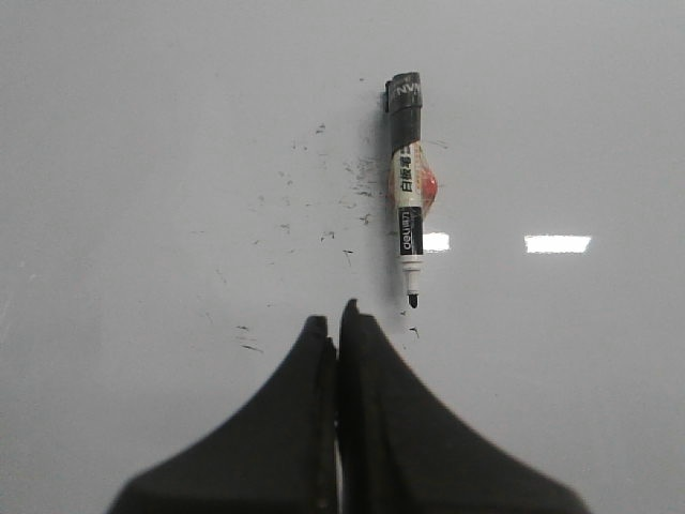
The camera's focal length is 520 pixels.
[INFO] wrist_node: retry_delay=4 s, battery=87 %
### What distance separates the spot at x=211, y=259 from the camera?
~333 millimetres

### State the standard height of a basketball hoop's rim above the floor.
A standard basketball rim is 10 feet (about 3.05 metres) above the floor.

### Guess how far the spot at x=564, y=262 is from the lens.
~321 millimetres

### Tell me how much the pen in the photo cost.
The photo can't show what the pen cost, so I can't tell.

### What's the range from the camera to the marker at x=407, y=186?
~305 millimetres

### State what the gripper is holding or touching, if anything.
The gripper doesn't appear to be holding anything.

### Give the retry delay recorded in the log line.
4 s

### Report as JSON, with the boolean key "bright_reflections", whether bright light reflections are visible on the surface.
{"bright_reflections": true}

